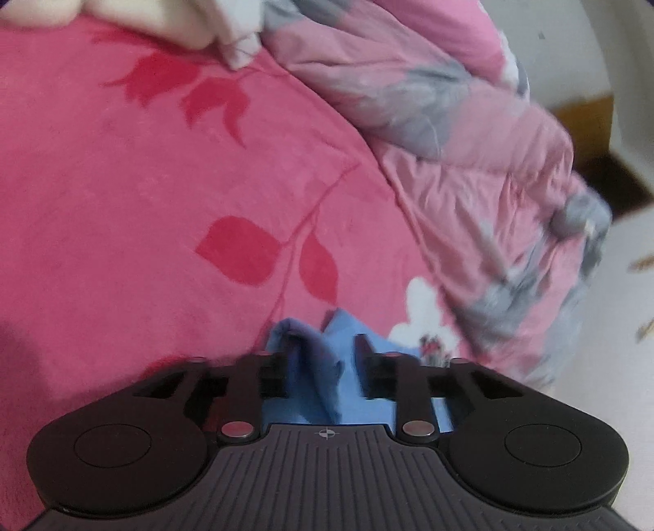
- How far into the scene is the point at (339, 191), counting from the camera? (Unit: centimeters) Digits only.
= 27.3
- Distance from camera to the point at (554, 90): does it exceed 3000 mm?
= nope
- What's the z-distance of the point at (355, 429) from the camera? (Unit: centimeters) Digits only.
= 6.2
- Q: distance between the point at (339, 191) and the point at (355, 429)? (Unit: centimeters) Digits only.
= 23.6
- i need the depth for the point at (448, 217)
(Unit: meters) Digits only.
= 0.409
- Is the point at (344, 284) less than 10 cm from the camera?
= nope
